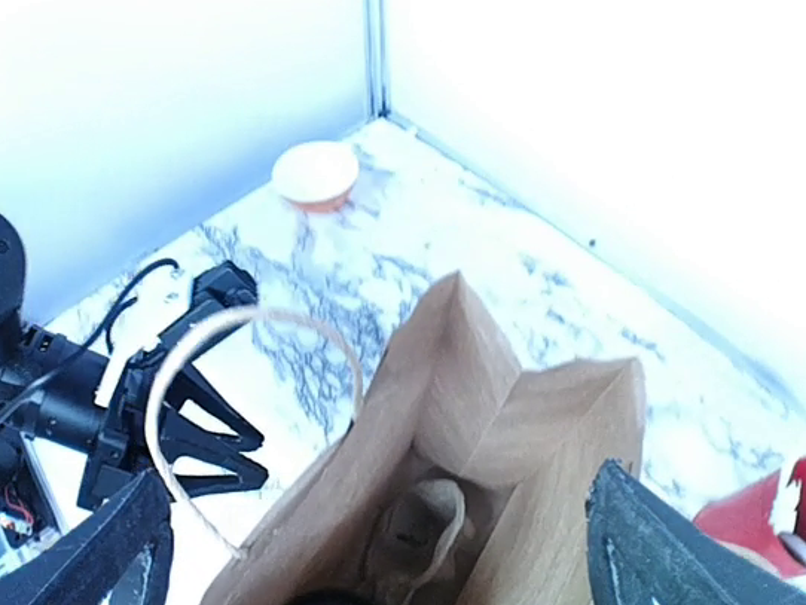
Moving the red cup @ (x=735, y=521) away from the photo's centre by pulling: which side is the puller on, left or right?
Right.
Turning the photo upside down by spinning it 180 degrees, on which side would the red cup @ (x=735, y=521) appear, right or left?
Left.
